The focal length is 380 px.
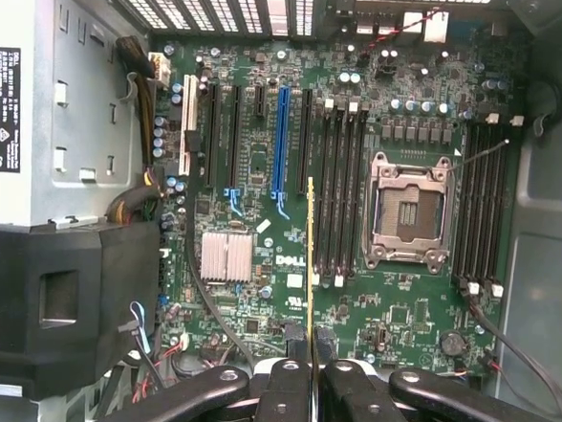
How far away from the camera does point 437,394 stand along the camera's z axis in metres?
0.093

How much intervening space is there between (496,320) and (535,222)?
9.6 cm

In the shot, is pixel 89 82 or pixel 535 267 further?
pixel 535 267

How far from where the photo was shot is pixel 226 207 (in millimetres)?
339

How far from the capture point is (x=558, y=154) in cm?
28.2

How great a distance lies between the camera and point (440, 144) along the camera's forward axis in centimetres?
32.6

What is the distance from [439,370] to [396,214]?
5.87 inches

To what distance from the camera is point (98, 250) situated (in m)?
0.228

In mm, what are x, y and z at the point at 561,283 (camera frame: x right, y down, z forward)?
(200, 52, 263)

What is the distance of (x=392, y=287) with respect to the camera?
0.336 metres

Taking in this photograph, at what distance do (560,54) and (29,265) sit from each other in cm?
38.4

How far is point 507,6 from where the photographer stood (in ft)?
0.922

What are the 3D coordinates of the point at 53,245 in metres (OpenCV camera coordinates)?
(-0.126, 0.019, 0.207)

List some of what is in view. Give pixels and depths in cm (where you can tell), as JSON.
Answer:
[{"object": "motherboard", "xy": [265, 298], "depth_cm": 33.6}, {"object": "black shroud", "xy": [64, 298], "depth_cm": 21.7}, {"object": "open processor socket", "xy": [406, 212], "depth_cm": 32.8}, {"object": "ram", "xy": [310, 259]}]

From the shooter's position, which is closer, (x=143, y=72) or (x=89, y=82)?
(x=89, y=82)

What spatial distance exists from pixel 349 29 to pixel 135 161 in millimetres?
213

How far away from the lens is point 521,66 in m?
0.319

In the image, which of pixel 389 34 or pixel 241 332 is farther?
pixel 241 332
